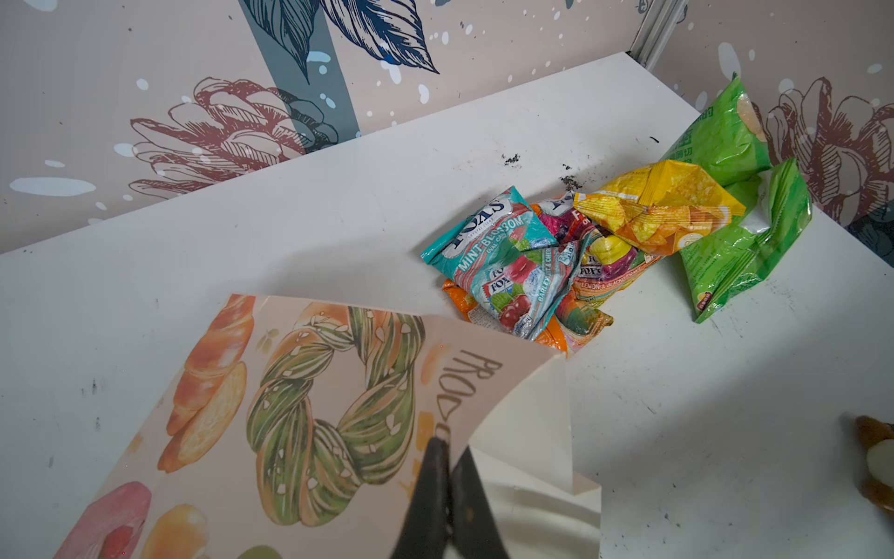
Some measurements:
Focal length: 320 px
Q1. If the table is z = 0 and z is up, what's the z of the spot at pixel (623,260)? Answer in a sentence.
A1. Relative to the table, the height of the spot at pixel (623,260) is 5.2 cm.

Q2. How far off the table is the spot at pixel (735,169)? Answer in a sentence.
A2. Measured up from the table, the spot at pixel (735,169) is at 10.8 cm.

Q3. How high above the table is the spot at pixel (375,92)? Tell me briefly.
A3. The spot at pixel (375,92) is 4.2 cm above the table.

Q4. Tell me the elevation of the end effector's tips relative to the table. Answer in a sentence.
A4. To bring its tips level with the table, the hand must descend 22.5 cm.

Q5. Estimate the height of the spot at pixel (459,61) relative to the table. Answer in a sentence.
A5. Measured up from the table, the spot at pixel (459,61) is at 5.1 cm.

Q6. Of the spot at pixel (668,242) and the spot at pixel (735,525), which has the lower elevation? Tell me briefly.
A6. The one that's lower is the spot at pixel (735,525).

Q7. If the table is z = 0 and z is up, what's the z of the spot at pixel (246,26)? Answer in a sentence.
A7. Measured up from the table, the spot at pixel (246,26) is at 14.7 cm.

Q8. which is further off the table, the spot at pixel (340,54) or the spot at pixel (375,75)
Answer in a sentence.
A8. Of the spot at pixel (340,54) and the spot at pixel (375,75), the spot at pixel (340,54) is higher.

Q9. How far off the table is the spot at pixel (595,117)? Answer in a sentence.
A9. Relative to the table, the height of the spot at pixel (595,117) is 0.0 cm.

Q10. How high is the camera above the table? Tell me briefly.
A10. The camera is 33.2 cm above the table.

